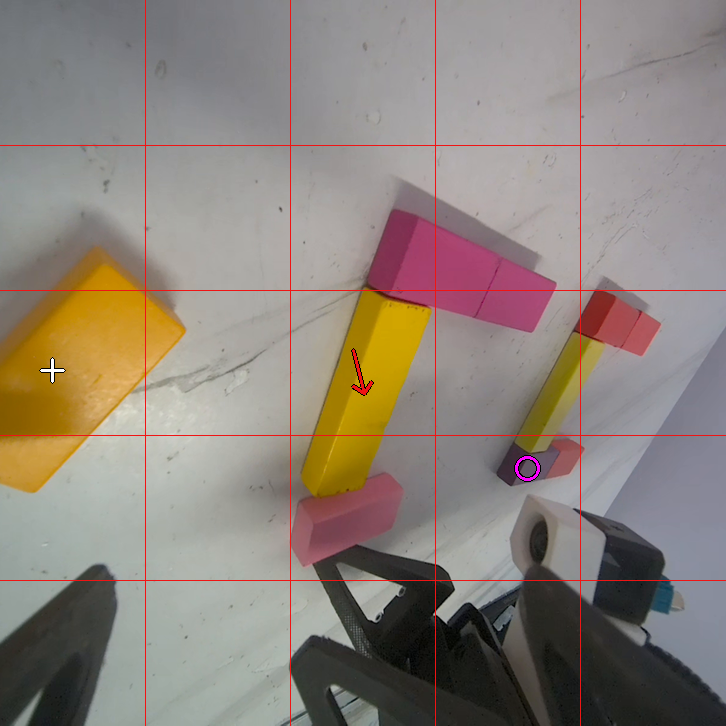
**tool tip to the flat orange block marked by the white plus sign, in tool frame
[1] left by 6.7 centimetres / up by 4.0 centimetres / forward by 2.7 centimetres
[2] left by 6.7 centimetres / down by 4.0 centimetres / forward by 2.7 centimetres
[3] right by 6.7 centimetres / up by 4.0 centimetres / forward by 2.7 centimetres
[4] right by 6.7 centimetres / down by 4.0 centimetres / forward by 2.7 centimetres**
[1]

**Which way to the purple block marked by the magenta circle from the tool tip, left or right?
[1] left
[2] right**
[2]

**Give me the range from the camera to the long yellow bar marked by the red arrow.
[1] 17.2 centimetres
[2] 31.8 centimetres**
[1]

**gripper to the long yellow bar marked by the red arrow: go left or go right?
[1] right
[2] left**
[1]

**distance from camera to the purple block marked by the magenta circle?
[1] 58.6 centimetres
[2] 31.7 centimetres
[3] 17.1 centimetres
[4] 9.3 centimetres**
[2]

